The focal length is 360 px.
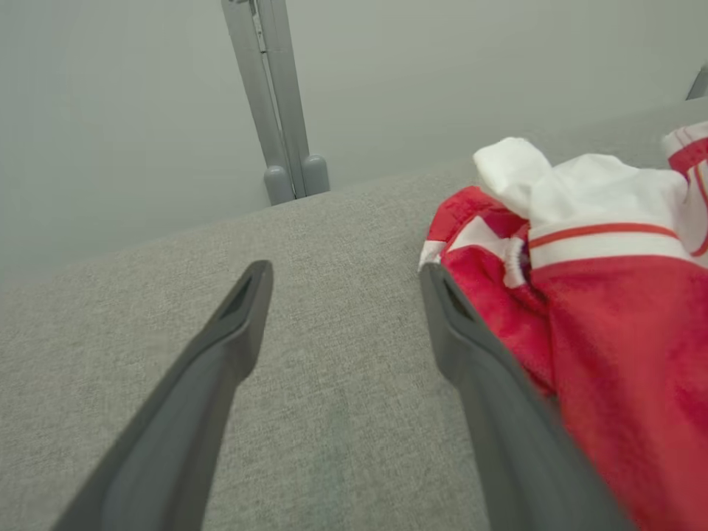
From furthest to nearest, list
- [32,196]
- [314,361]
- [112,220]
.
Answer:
[112,220]
[32,196]
[314,361]

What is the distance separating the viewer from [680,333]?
11.4 cm

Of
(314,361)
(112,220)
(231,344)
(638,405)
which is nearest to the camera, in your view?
(231,344)

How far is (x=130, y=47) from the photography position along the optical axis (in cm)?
39.9

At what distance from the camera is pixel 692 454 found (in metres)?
0.10

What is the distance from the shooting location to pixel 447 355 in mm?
81

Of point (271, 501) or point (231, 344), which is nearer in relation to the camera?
point (231, 344)

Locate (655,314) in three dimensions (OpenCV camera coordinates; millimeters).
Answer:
(95, 15, 116)

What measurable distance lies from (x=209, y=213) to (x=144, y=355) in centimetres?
44.2

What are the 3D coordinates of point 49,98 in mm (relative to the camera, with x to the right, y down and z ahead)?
(-371, -204, 399)

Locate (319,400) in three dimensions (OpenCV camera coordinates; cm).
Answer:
(-1.5, 6.0, 16.0)

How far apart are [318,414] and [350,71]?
0.50 metres

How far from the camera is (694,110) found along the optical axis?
350mm

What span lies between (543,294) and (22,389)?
0.26m

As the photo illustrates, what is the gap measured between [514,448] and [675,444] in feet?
0.25

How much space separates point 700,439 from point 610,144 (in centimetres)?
28.2

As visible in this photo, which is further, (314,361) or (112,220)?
(112,220)

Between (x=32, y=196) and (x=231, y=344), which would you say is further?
(x=32, y=196)

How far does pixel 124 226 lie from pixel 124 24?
287 mm

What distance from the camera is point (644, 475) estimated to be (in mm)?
100

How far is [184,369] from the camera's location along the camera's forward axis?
6.8 centimetres

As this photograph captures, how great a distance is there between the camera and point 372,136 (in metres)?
0.60

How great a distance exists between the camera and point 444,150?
671mm
